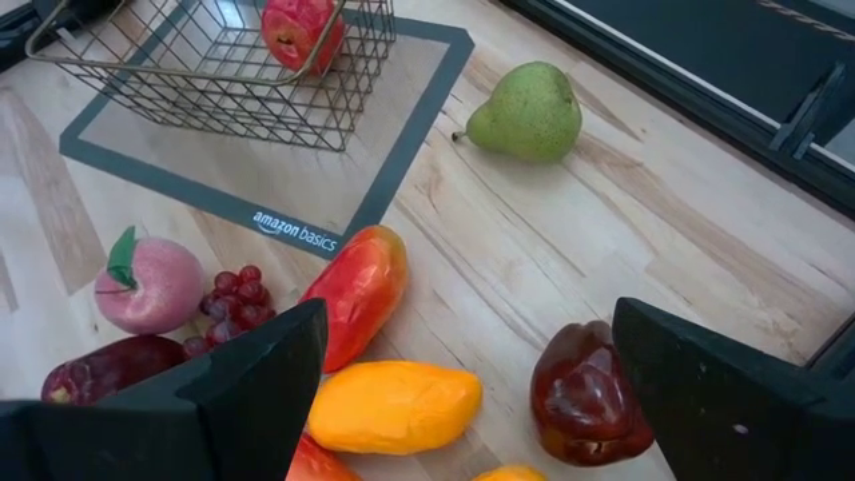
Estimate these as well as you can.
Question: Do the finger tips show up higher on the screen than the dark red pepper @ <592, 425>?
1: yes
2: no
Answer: 1

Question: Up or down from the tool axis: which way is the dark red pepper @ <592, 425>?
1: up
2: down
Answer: 2

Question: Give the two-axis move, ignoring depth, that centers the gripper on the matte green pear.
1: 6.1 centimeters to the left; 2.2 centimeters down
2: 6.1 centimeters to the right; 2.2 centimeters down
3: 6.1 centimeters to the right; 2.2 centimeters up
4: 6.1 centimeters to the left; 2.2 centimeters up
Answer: 3

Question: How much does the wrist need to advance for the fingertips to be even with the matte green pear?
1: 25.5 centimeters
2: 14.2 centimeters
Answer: 1

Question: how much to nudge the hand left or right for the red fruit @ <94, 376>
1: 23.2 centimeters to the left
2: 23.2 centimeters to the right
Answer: 1

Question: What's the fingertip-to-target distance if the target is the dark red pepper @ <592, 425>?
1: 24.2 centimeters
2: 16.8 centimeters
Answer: 2

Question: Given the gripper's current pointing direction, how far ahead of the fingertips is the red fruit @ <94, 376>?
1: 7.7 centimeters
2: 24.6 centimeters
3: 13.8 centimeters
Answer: 3

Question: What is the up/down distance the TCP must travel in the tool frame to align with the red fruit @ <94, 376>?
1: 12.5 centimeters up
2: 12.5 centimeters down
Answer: 2

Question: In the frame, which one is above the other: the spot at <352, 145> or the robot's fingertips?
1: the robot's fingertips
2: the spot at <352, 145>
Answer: 2

